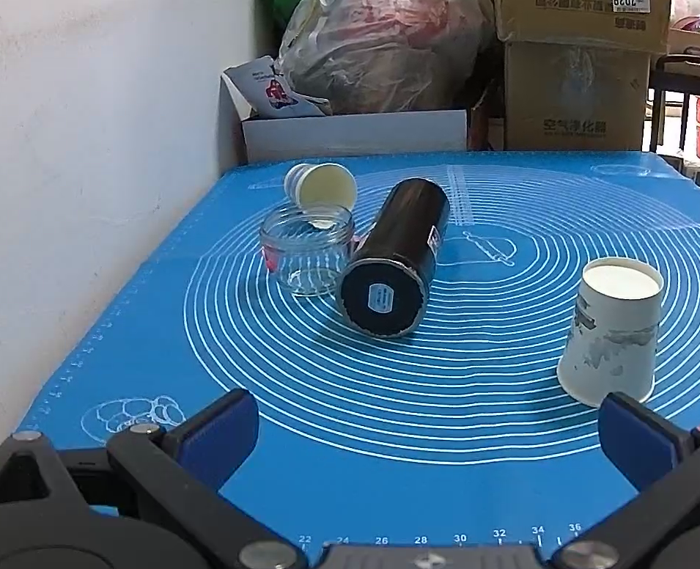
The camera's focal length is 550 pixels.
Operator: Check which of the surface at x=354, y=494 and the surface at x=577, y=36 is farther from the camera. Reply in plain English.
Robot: The surface at x=577, y=36 is deeper.
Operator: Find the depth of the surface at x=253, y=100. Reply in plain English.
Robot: About 33.6 inches from the camera.
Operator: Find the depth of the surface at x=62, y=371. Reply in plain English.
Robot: 16.1 inches, roughly.
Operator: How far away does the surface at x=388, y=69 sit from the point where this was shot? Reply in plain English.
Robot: 32.7 inches.
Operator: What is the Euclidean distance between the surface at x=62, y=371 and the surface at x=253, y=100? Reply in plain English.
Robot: ~22.9 inches
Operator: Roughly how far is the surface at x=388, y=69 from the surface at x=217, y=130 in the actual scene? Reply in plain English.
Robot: roughly 11.4 inches
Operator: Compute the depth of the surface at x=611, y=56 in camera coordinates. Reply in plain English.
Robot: The camera is 29.6 inches from the surface at x=611, y=56.
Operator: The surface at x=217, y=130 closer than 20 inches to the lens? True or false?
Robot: False.
